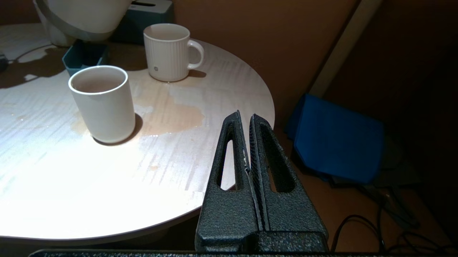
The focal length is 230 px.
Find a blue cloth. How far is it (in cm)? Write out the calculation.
Pixel: (336, 135)
Opposite edges: (287, 124), (380, 159)
Apparent size = √((380 − 287)² + (159 − 124)²) = 99 px
Physical size ≈ 32.1 cm
Distance from the camera = focal length × physical size / apparent size = 230 × 32.1 / 99 = 74.6 cm
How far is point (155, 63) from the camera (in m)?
0.488
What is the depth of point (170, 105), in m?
0.458
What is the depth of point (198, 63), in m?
0.521
